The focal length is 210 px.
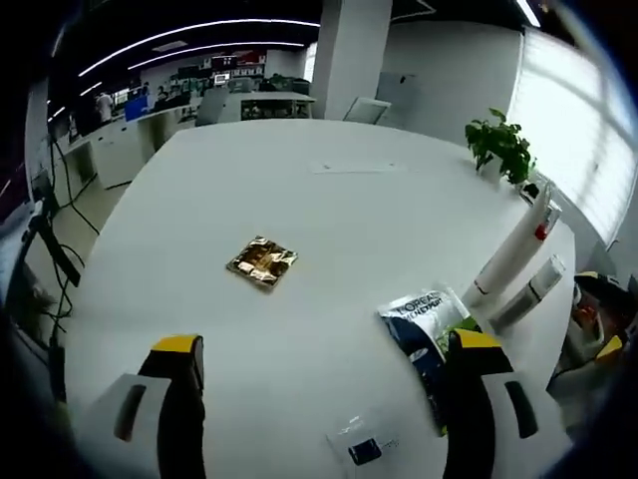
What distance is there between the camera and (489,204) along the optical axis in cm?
50.0

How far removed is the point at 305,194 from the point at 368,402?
0.32m

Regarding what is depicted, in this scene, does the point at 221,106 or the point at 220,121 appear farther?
the point at 220,121

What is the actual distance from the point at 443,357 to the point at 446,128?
294.0 centimetres

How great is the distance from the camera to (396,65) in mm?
2413

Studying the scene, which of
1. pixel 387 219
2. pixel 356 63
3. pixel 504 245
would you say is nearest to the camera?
pixel 504 245

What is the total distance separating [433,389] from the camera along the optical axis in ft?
0.46

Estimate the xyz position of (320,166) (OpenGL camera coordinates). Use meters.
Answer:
(-0.008, 0.165, -0.461)

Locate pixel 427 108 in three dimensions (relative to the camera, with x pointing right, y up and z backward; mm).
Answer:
(1457, 1836, -2297)

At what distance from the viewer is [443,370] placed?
0.506 ft

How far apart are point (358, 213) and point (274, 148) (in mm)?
336

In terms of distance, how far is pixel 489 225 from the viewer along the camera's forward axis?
15.60 inches

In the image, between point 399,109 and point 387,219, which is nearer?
point 387,219

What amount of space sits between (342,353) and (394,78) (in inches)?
149.01

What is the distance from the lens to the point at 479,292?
0.666ft

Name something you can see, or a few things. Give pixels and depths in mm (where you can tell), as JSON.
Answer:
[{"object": "small clear packet", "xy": [361, 447]}, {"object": "gold foil sachet", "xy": [262, 262], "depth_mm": 237}, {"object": "dark green-and-white pouch", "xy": [424, 327], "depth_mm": 192}]

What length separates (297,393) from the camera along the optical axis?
0.456ft

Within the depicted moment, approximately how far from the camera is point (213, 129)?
2.213ft
